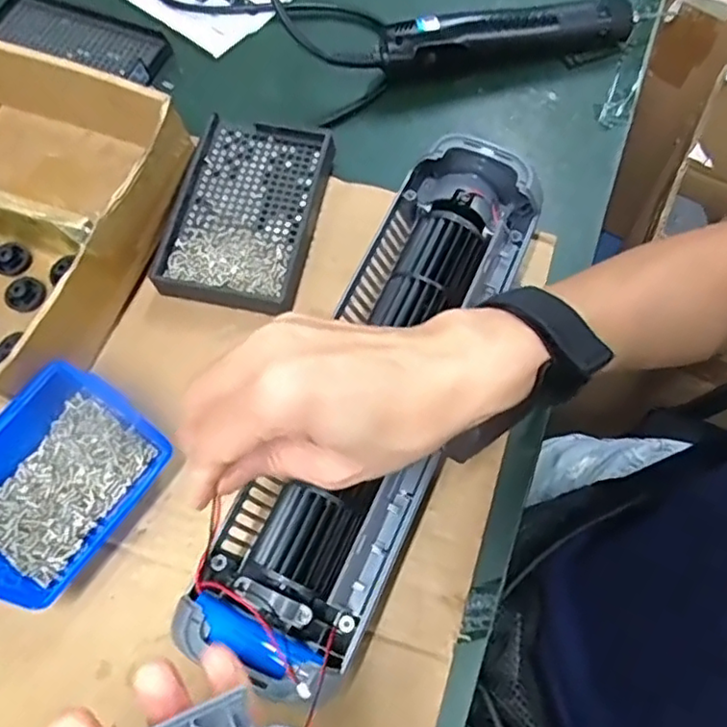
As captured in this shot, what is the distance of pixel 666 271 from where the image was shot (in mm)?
316

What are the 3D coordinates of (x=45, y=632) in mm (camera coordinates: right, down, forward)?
(-169, 143, 362)

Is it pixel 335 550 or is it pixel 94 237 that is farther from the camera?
pixel 94 237

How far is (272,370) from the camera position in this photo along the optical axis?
243 millimetres

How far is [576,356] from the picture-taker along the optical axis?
0.874 feet

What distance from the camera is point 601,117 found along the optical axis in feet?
1.568

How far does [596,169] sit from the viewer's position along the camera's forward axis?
0.459m

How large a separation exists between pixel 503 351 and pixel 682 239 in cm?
13.1

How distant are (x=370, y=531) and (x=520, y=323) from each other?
123 mm

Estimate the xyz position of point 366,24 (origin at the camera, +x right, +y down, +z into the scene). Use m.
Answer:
(0.003, -0.278, 0.518)

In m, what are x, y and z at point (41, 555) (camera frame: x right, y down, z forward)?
(-0.173, 0.103, 0.365)

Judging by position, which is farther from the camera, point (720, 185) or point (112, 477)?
point (720, 185)

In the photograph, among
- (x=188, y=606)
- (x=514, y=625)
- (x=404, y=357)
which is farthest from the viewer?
(x=514, y=625)

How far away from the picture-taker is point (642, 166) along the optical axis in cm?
106.3

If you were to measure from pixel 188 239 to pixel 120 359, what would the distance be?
8.9cm

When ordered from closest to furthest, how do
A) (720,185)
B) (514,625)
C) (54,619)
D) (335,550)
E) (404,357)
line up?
(404,357) → (335,550) → (54,619) → (514,625) → (720,185)

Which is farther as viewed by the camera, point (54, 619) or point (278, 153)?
point (278, 153)

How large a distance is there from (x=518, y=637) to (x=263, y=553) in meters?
0.192

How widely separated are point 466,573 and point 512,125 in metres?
0.317

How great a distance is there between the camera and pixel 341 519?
0.328m

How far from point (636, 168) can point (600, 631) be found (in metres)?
0.918

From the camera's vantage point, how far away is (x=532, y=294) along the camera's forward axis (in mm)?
288

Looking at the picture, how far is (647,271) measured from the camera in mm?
317
